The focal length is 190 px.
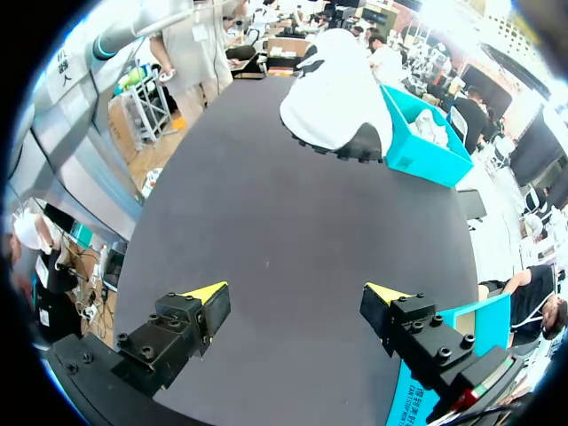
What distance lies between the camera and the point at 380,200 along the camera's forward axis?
0.435 m

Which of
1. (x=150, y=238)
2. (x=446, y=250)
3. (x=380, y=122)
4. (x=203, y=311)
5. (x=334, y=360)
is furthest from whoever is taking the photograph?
(x=446, y=250)

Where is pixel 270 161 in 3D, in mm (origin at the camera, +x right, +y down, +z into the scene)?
(-68, -143, 454)

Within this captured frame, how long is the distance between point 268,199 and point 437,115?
30.96 inches

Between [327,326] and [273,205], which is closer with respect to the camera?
[327,326]

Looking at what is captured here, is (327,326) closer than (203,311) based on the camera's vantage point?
No

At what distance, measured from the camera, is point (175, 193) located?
1.269 feet

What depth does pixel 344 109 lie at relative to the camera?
0.121 meters

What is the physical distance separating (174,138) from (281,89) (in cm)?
153.1

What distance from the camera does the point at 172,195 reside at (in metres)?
0.384

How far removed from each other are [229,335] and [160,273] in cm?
19.1

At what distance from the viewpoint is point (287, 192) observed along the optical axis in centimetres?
41.7

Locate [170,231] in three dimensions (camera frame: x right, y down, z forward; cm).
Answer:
(-27.8, 2.8, 34.4)

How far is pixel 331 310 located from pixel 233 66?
208.0 centimetres

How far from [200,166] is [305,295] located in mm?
404

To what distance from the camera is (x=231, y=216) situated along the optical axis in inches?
14.81

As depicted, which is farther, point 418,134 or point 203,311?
point 418,134

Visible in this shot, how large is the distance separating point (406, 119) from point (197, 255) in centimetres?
92.1

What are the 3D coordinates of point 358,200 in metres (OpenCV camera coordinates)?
(0.147, -0.043, 0.427)

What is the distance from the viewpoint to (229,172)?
428 millimetres

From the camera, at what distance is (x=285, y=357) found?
10.35 inches

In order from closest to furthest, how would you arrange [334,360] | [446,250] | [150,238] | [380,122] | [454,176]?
[380,122], [334,360], [150,238], [446,250], [454,176]

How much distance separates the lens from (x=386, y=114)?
127 mm
